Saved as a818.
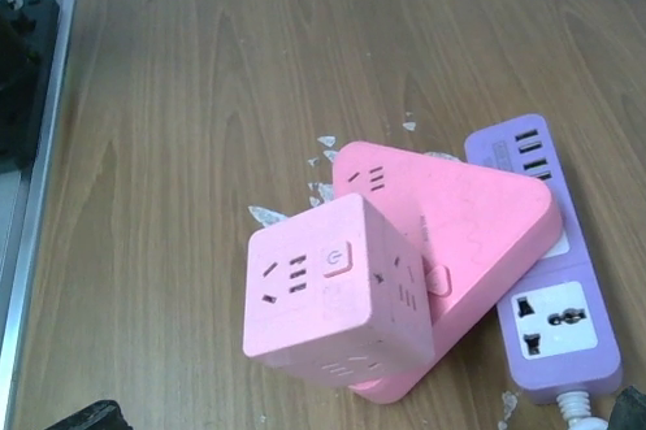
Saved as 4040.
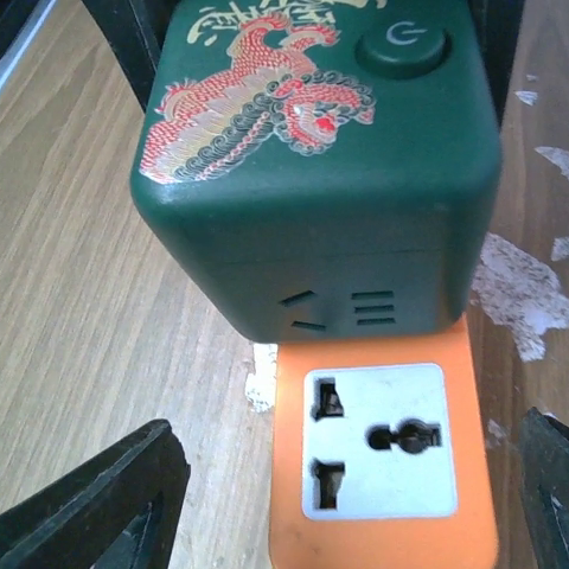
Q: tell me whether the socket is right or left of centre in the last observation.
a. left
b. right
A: b
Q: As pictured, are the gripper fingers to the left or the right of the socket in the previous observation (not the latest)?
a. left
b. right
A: a
